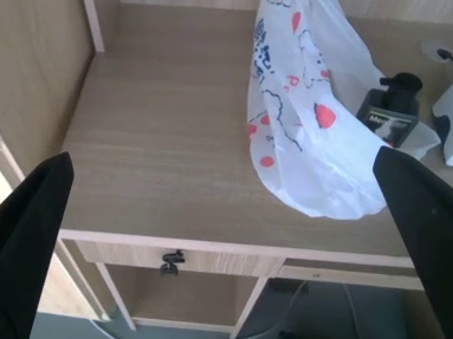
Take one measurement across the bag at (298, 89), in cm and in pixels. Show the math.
Actual span ~ 16.8 cm
Edges: (249, 91), (371, 88)
Span in pixels = sqrt((371 - 249)**2 + (91 - 88)**2) = 122 px
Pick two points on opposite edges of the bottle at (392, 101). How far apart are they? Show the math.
Actual span ~ 5.7 cm
Edges: (376, 88), (417, 122)
Span in pixels = sqrt((417 - 376)**2 + (122 - 88)**2) = 53 px
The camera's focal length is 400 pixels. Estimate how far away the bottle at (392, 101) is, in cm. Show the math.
Distance = focal length * actual span / span in pixels = 400 * 5.7 / 53 = 43.0 cm
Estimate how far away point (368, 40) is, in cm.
64.1
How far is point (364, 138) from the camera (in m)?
0.385
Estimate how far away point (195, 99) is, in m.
0.564
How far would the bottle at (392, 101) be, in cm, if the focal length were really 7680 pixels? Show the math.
Distance = focal length * actual span / span in pixels = 7680 * 5.7 / 53 = 826.0 cm
